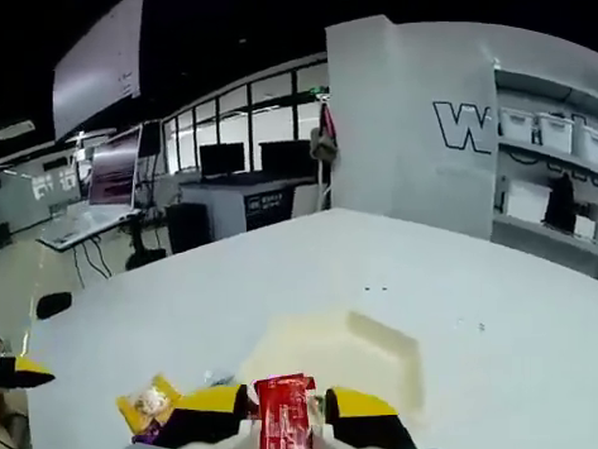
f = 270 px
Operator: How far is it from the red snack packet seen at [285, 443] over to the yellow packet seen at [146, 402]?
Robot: About 0.22 m.
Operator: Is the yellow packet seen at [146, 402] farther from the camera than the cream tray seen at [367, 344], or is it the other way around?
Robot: The cream tray.
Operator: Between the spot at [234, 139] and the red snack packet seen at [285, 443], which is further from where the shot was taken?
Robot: The spot at [234, 139].
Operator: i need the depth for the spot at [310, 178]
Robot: About 2.76 m.
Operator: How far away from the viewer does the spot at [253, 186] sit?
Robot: About 2.27 m.
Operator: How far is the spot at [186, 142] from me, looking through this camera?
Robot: About 5.13 m.
